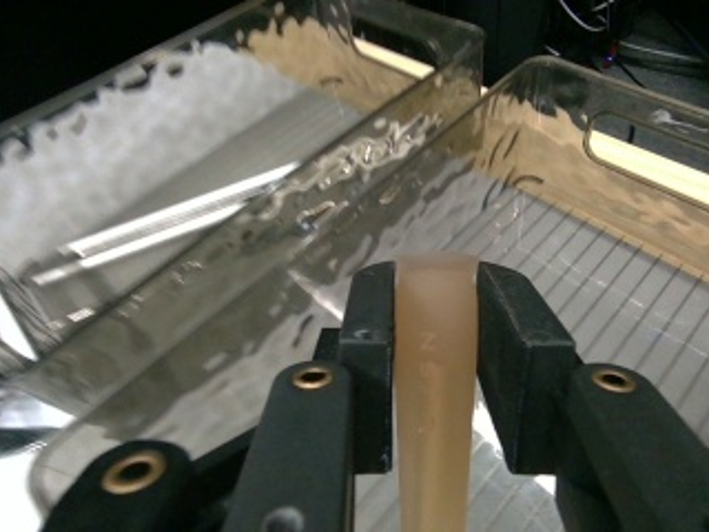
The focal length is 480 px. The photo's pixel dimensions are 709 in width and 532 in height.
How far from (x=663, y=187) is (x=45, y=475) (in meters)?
0.265

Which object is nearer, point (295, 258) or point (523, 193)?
point (295, 258)

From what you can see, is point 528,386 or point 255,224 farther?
point 255,224

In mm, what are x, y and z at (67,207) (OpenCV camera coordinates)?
(-172, -35, 301)

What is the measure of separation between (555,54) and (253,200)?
136.1 centimetres

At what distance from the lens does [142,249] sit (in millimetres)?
294

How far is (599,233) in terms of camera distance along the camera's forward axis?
0.804ft

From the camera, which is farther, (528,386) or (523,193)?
(523,193)

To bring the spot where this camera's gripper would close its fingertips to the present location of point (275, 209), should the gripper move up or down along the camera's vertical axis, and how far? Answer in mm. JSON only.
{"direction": "up", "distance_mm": 30}

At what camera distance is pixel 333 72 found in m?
0.378

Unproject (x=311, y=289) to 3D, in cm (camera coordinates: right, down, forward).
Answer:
(-1.7, 0.9, 19.8)

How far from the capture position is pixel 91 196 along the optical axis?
1.011ft

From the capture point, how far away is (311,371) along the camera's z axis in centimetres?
7.2

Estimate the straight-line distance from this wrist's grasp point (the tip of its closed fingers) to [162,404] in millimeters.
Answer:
108

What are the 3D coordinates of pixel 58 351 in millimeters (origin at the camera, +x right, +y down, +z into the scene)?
(-100, 29, 170)

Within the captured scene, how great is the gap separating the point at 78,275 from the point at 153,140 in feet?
0.314

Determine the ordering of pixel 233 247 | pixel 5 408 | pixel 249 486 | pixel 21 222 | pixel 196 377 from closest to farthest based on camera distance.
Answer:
pixel 249 486
pixel 196 377
pixel 233 247
pixel 5 408
pixel 21 222

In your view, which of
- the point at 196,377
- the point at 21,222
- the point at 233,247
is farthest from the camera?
the point at 21,222

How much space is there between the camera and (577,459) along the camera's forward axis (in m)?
0.066

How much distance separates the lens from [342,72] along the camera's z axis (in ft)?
1.210

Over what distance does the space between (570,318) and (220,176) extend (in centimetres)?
23.5

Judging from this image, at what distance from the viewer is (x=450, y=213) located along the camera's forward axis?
246mm

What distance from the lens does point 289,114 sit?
36.0cm

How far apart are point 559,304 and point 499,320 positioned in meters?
0.161

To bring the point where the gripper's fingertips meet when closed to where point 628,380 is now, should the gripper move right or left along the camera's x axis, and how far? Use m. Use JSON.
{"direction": "right", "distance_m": 0.023}

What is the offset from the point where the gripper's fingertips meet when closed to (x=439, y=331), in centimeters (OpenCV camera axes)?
(-0.1, 0.5, -2.4)

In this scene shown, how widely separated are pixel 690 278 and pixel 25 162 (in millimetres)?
352
